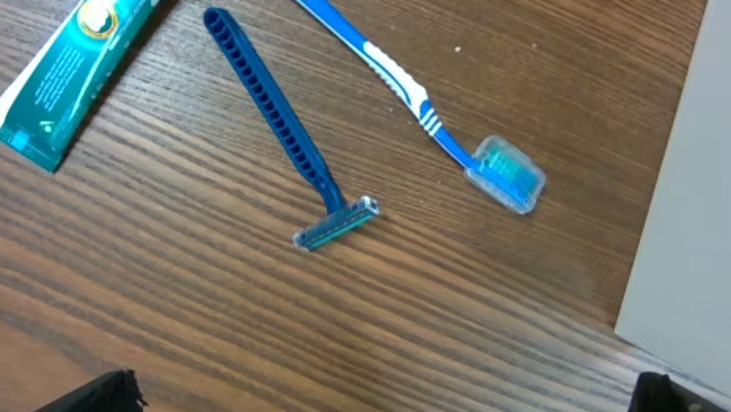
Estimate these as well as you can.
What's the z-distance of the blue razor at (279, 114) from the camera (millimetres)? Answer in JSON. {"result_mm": 233}
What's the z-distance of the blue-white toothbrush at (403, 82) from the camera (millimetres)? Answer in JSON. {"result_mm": 233}
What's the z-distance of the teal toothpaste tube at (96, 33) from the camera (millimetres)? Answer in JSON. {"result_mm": 216}
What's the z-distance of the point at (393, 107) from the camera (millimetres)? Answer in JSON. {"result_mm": 242}
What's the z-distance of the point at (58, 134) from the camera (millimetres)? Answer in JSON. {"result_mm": 226}
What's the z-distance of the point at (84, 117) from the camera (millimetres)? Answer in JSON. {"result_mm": 230}
